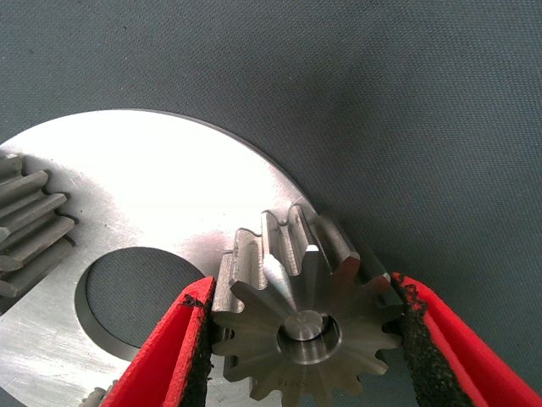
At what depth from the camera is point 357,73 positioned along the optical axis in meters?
0.099

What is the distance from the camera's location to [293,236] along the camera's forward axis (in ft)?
0.289

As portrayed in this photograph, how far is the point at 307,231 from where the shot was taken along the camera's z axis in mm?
84

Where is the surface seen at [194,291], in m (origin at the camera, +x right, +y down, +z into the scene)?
(-0.022, 0.024, 0.086)

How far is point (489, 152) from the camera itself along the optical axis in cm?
11.2

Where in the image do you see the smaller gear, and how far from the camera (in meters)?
[306, 318], 0.083 meters

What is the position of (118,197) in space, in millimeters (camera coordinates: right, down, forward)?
(-48, 0, 98)

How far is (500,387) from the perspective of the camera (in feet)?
0.194

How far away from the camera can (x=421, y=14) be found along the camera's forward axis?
9.4 centimetres

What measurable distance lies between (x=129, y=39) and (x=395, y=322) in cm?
10.7

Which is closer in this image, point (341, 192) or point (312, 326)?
point (312, 326)

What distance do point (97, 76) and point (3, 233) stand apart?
48mm

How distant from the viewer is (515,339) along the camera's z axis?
140mm

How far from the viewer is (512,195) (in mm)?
118

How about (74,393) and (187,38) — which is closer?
(187,38)

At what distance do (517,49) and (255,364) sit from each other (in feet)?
0.394

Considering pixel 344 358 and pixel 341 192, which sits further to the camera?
pixel 341 192
